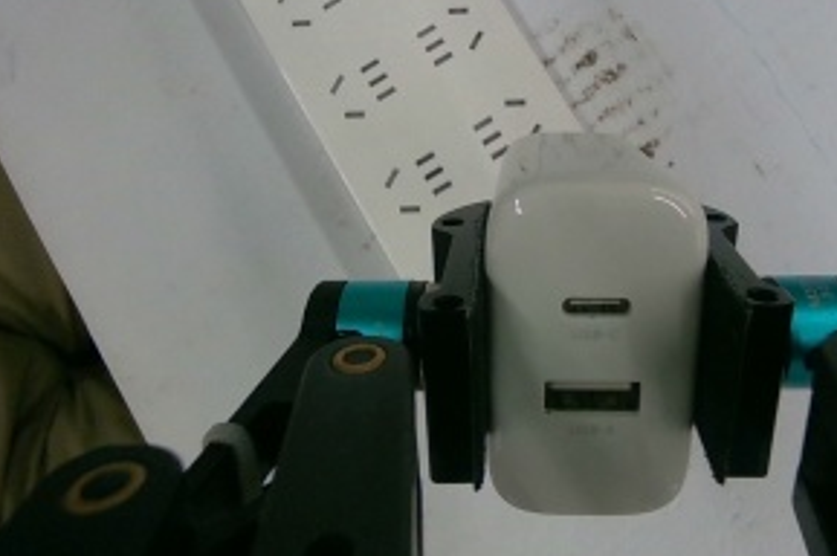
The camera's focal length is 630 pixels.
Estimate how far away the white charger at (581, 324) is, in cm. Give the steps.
Actual size: about 2.9 cm
Endpoints: (493, 324), (699, 324)
Apparent size = 699 - 493 = 206 px
Distance from the camera = focal length * actual size / apparent size = 630 * 2.9 / 206 = 8.9 cm
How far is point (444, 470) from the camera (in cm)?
8.3
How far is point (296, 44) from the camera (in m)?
0.24
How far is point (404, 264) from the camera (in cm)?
23.1
